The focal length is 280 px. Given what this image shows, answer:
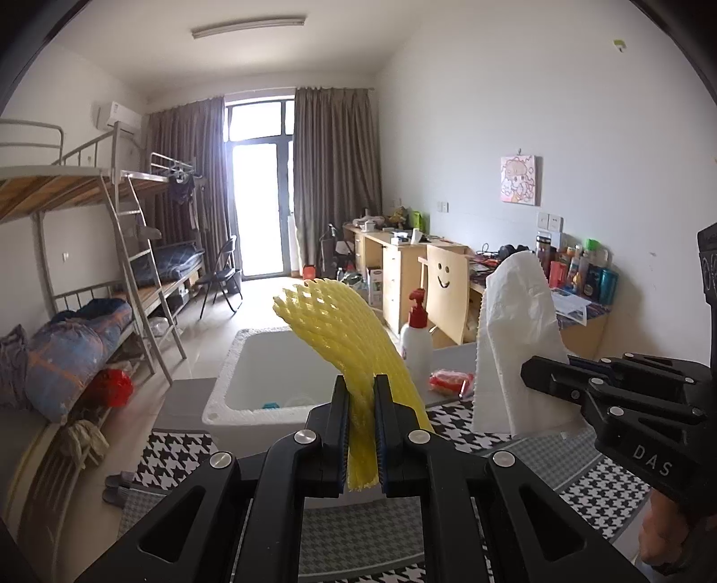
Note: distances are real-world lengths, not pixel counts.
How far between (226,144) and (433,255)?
3.332 metres

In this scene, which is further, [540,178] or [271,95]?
[271,95]

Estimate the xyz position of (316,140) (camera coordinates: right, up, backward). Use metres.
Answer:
(-0.593, 2.287, -3.129)

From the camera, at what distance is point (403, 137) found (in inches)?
103.98

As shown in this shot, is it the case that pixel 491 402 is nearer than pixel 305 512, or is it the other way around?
pixel 491 402

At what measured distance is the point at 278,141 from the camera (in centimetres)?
314.9

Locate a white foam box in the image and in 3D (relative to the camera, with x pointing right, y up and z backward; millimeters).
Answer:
[265,372], at (-126, -80, -344)

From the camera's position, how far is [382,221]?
2917 mm

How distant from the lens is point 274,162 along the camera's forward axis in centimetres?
326.4

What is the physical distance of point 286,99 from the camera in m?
2.897

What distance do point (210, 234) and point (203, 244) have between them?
0.160m

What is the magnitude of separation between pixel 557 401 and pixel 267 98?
4227mm

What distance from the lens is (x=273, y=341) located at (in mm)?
341

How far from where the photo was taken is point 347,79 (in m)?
2.851

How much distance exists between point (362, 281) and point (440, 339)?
127.6cm

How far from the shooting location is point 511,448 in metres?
0.329

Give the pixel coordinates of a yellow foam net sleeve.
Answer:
(345, 332)

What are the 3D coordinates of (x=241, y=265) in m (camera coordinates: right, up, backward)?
(-1.673, 0.666, -3.595)

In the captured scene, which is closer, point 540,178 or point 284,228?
point 540,178
